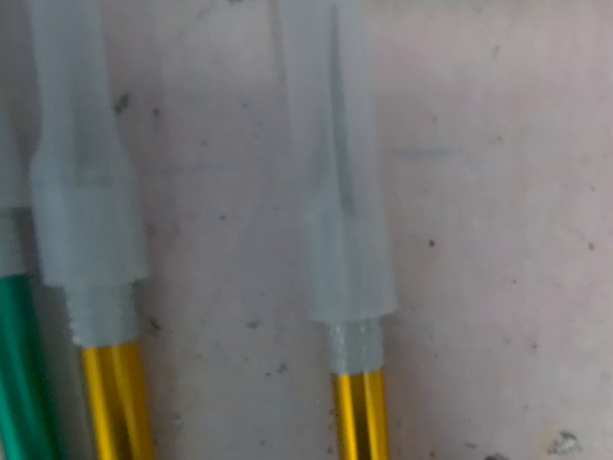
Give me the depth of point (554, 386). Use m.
around 0.079 m
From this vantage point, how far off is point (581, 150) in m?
around 0.077 m
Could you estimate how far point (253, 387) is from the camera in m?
around 0.088 m
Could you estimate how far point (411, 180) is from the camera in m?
around 0.081 m
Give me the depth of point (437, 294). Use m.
around 0.081 m
